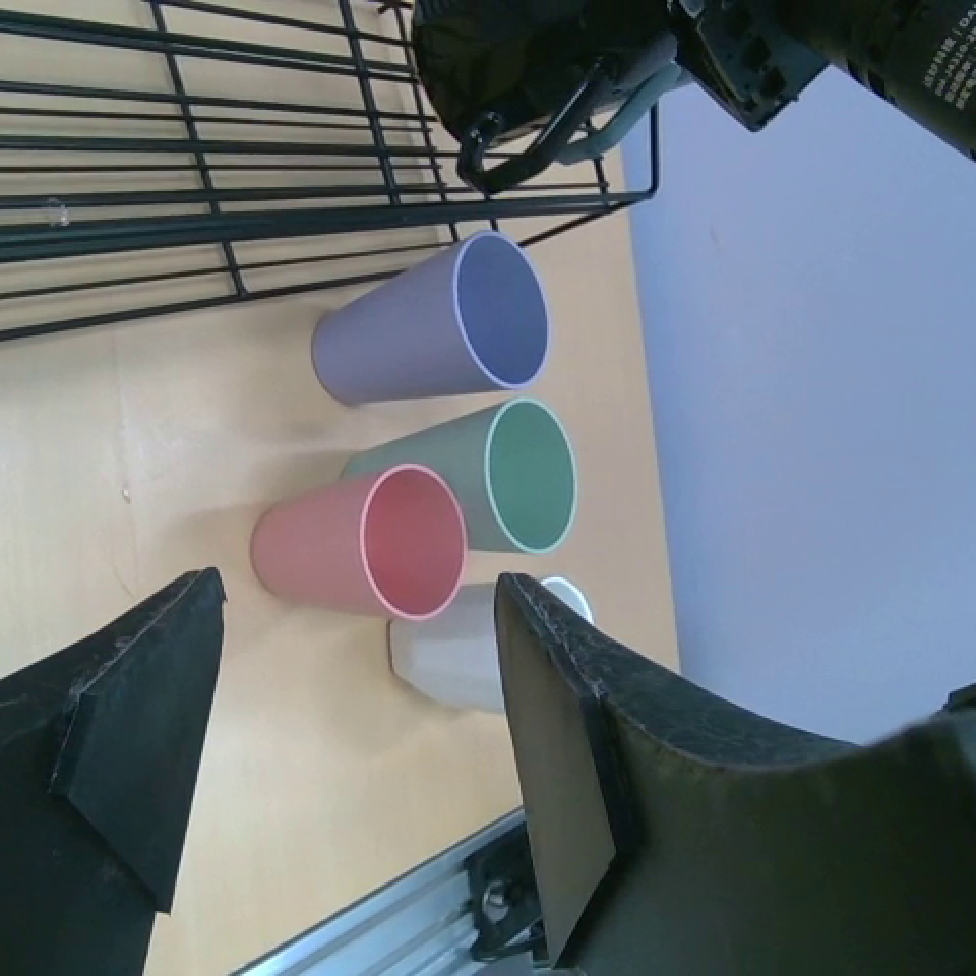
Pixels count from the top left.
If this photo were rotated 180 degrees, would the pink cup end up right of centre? Yes
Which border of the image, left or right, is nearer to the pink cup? Left
